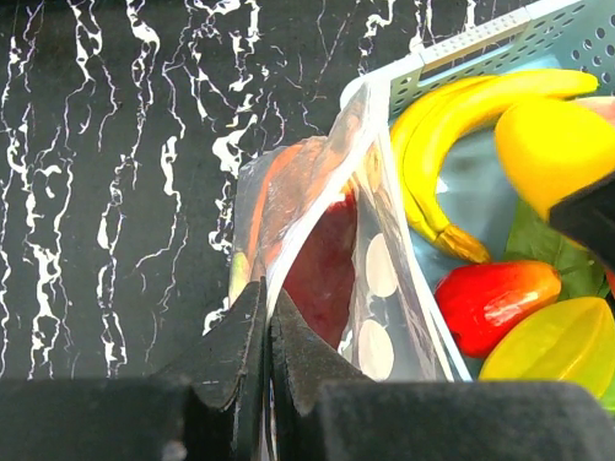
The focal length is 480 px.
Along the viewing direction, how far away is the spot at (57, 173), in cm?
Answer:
about 41.5 cm
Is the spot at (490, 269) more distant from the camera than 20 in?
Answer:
nope
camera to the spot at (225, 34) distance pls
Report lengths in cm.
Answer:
about 42.9 cm
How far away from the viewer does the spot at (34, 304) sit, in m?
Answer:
about 0.400 m
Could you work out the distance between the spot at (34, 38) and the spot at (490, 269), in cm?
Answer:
about 44.3 cm
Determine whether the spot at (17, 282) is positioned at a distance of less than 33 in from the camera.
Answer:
yep
